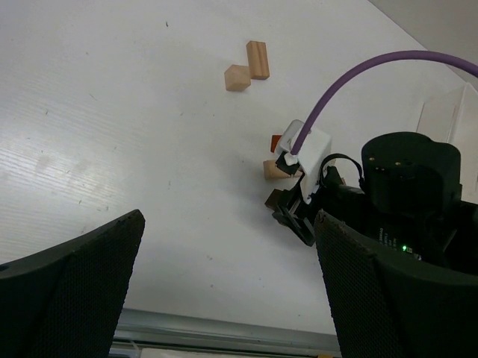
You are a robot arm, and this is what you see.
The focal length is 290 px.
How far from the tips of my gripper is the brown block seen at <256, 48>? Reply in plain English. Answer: 40.1 centimetres in a straight line.
